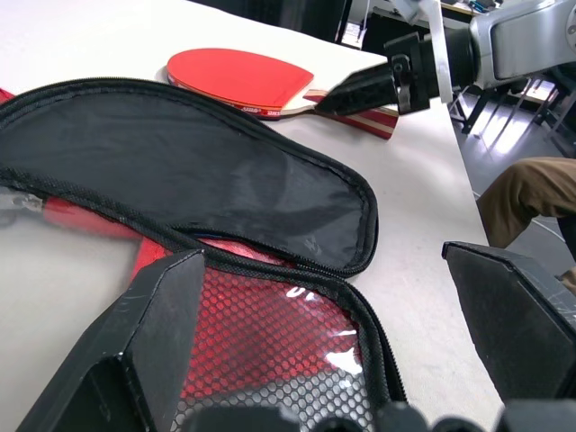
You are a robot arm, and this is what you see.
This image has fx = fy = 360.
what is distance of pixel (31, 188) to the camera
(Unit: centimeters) 17.9 cm from the camera.
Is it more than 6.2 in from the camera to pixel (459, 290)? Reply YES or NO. NO
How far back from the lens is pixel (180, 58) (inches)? Estimated at 14.1 in.
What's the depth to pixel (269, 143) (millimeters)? Maybe 277 mm.
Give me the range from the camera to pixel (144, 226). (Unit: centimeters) Maybe 17.9 cm.
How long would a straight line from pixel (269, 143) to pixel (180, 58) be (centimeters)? It's about 16.4 cm.
